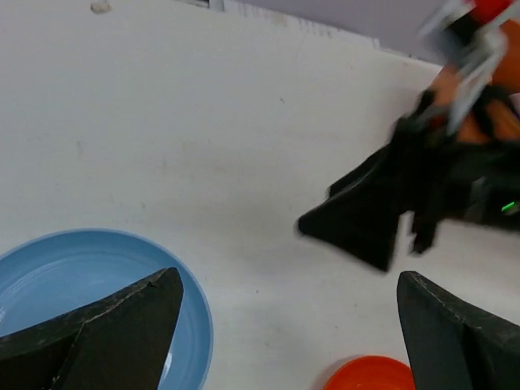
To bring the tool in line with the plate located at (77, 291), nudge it left.
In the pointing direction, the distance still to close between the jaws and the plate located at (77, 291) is 9.8 cm.
